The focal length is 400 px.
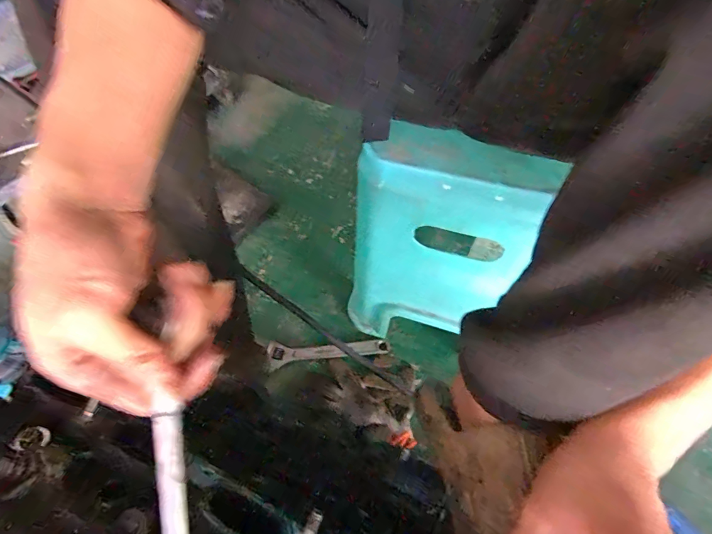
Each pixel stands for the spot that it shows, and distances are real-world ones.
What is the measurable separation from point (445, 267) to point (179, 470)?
1.521ft

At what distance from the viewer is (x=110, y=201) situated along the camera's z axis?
8.16 inches

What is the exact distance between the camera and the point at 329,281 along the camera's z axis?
0.947m

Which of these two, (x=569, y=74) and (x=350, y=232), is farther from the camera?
(x=350, y=232)

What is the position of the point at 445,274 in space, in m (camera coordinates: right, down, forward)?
(0.134, 0.012, 0.598)

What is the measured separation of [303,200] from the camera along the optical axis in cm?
105.7

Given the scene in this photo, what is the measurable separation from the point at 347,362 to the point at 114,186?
2.206ft

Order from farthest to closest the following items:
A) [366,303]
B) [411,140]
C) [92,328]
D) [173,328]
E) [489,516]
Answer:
1. [366,303]
2. [411,140]
3. [489,516]
4. [173,328]
5. [92,328]

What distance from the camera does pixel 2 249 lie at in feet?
3.587

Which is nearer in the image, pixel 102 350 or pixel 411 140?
pixel 102 350

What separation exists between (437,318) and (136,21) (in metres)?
0.581

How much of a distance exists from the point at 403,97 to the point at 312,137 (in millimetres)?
777

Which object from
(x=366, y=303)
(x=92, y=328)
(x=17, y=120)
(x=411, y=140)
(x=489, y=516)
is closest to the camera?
(x=92, y=328)

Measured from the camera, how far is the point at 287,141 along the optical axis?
1.101 meters

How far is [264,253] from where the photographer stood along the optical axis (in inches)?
38.40

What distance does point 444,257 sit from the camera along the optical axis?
1.878 feet

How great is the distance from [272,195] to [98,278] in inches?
36.34

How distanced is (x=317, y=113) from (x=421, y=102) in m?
0.786

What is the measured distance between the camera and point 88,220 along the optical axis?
0.620 ft

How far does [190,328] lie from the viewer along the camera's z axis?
19.9cm

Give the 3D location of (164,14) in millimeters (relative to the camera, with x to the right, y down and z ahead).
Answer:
(-116, -153, 244)

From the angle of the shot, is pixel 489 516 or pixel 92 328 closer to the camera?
pixel 92 328

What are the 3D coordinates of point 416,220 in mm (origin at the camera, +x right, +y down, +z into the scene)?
(80, -61, 534)
